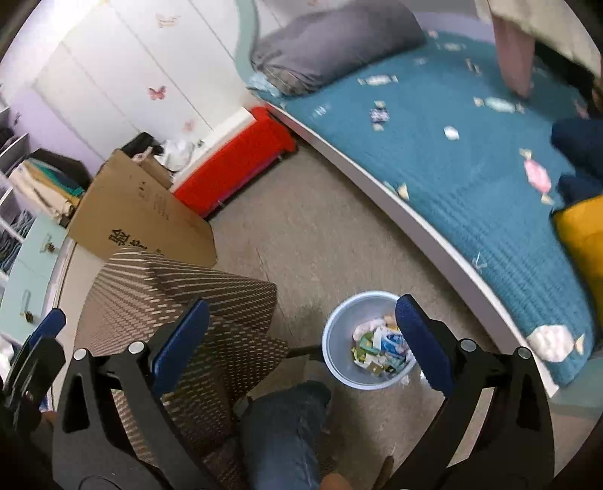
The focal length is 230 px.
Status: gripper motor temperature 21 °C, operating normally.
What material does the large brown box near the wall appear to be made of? Cardboard
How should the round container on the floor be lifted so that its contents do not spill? Grip the rim and keep it upright.
Out of the bed near 471,170 and the floor near 320,226, which one is the farther away? Tell me briefly. The floor, I'd say.
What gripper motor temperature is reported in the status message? 21 °C
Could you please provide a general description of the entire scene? The photo shows a bedroom viewed from above, with a bed on the right and a cardboard box near the wall on the left. Several small wrapper-like items are scattered on the bed, and a round container on the floor holds more of them. Dark gripper arms with blue pads are visible in the foreground.
How far away from the viewer does the point at 362,158 sit? Tell me briefly. Looks like 581 mm.
Say whether the point near 181,287 sits closer to the lens than the pale blue bin near 335,332 does. Reply YES or NO. YES
